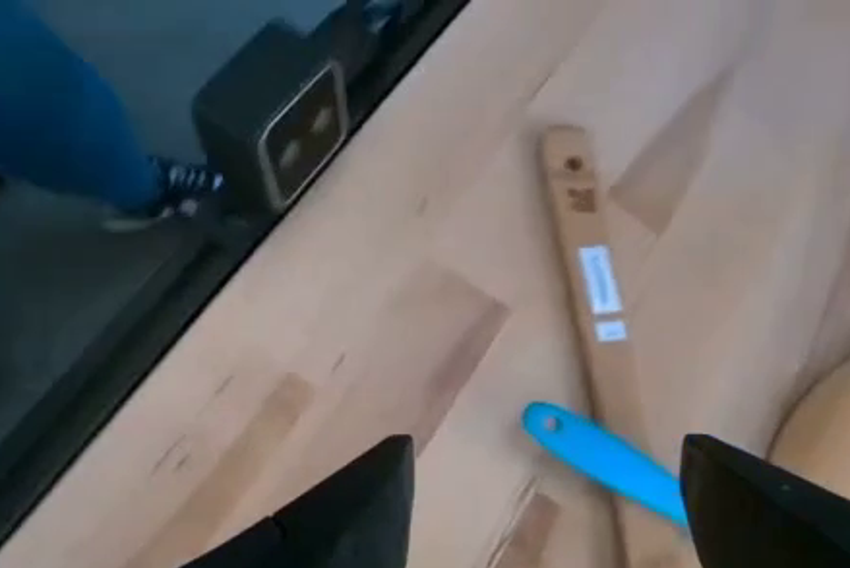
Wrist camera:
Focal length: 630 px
* **lateral gap to the wooden spatula at pixel column 601, row 330:** 30 millimeters to the right.
* **TCP to the wooden spatula at pixel column 601, row 330 along tool axis:** 141 millimeters.
